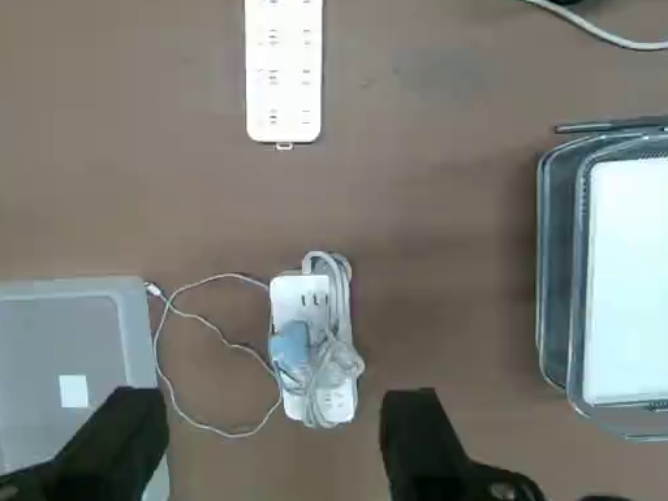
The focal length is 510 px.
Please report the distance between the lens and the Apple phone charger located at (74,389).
~62 centimetres
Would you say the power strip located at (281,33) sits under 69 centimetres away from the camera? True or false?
true
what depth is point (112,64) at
~55 centimetres
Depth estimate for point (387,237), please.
~60 centimetres
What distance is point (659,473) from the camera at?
~68 centimetres
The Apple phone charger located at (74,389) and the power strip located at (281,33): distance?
~50 centimetres
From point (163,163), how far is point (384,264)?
~29 centimetres
